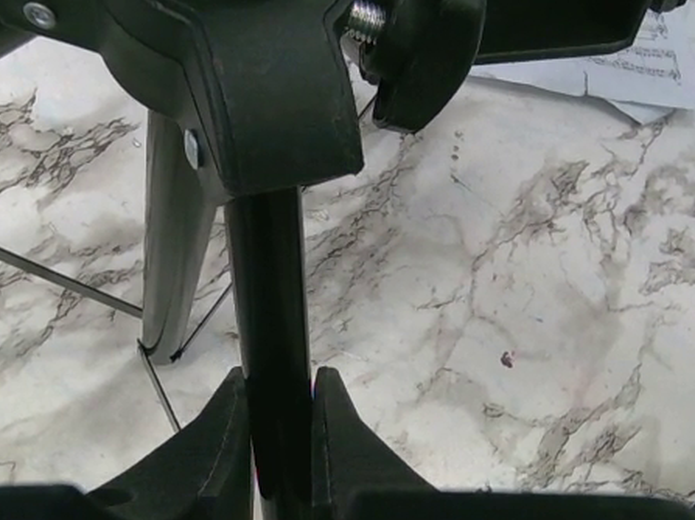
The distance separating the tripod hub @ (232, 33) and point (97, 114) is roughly 29.7 cm.
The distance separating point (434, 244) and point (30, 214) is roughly 23.0 cm.
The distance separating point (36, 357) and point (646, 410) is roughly 35.6 cm.
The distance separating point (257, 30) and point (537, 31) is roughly 12.4 cm.
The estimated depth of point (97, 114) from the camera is 34.4 cm.
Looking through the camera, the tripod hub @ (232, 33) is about 8.1 cm away.
